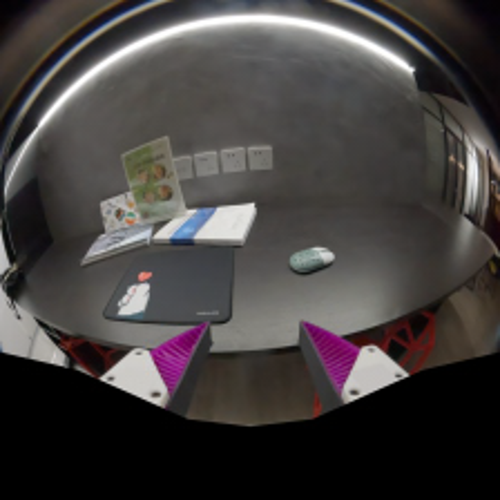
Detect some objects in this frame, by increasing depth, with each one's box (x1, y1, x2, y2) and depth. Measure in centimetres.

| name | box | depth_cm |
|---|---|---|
| black mouse pad | [103, 248, 234, 324] | 39.7 |
| green computer mouse | [290, 248, 335, 275] | 40.7 |
| white book | [80, 225, 154, 266] | 58.4 |
| white book | [154, 203, 257, 246] | 58.8 |
| magazine | [123, 136, 185, 223] | 62.5 |
| white wall socket | [221, 147, 246, 172] | 67.2 |
| white wall socket | [248, 145, 272, 170] | 67.3 |
| white wall socket | [174, 156, 194, 181] | 67.5 |
| white wall socket | [194, 152, 219, 176] | 67.5 |
| magazine | [100, 192, 143, 232] | 70.1 |

